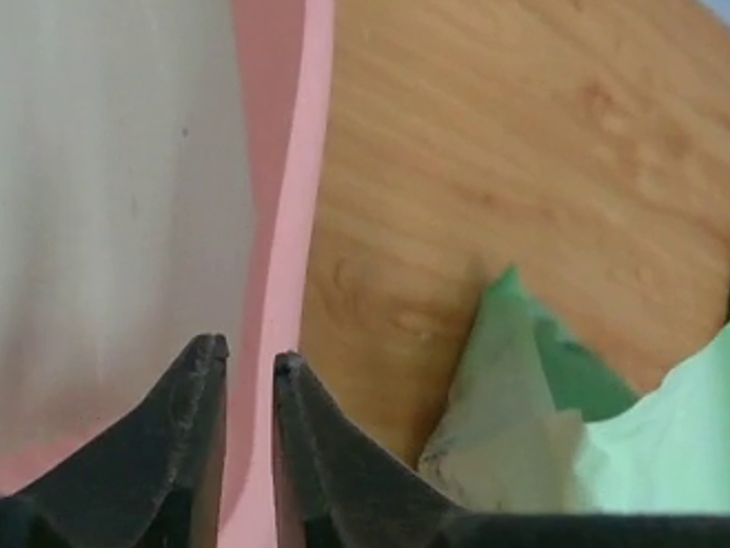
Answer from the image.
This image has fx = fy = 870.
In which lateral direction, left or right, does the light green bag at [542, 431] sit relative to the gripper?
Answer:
Going by the photo, right.
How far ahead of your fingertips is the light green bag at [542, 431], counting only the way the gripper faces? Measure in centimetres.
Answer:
Around 7.3 cm forward.
